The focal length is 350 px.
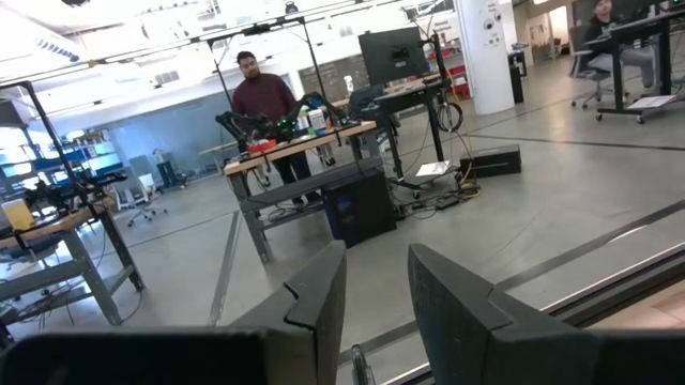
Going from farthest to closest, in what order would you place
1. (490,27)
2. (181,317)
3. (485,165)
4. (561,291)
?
1. (490,27)
2. (485,165)
3. (181,317)
4. (561,291)

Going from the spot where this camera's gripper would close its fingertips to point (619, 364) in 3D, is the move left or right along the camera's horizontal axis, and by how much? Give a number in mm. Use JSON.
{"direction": "right", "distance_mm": 19}

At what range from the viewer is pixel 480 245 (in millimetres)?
2139

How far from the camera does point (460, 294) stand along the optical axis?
71mm

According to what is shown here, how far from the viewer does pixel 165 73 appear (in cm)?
474.1

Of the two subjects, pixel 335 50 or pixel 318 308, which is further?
pixel 335 50

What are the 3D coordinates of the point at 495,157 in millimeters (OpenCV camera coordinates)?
(1313, -337, 3029)

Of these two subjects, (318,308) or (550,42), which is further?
(550,42)

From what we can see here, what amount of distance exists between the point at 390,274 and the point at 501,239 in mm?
721

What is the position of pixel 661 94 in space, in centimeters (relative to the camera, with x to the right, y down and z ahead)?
(299.3, -96.0, 324.2)

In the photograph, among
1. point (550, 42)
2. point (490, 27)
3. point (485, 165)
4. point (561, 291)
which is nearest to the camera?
point (561, 291)

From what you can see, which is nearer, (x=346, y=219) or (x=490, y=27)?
(x=346, y=219)

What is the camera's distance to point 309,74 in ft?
14.333

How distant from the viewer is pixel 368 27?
4.703 metres

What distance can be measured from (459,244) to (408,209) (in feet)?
2.529

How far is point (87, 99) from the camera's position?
4576 millimetres

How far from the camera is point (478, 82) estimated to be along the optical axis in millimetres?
4452

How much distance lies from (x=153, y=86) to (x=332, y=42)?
8.313 ft

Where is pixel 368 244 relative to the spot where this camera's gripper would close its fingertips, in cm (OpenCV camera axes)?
(16.6, 34.5, 251.0)

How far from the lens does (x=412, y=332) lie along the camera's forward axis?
164.7 centimetres

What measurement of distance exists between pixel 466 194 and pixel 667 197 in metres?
1.229

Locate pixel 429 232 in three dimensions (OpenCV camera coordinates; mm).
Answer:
(602, 261, 2475)

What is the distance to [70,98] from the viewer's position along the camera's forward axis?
177.81 inches

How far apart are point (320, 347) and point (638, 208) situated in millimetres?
2607

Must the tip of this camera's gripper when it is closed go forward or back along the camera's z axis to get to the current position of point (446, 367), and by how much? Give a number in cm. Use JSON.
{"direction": "back", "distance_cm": 3.3}

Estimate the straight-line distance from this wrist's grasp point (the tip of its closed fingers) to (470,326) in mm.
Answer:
48

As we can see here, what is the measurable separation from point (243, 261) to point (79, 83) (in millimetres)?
3679
